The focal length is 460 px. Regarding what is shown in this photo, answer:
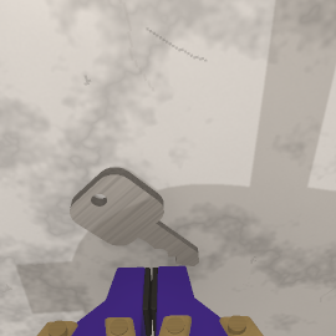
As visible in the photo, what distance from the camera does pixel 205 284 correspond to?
0.456 feet

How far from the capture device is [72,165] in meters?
0.112

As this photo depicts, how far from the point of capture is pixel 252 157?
0.369 ft

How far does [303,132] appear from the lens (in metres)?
0.109

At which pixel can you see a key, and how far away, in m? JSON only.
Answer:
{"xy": [129, 214], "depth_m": 0.117}

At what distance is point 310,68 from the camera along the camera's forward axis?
100mm

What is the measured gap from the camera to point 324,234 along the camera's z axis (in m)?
0.129

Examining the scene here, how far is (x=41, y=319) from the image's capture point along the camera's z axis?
145mm
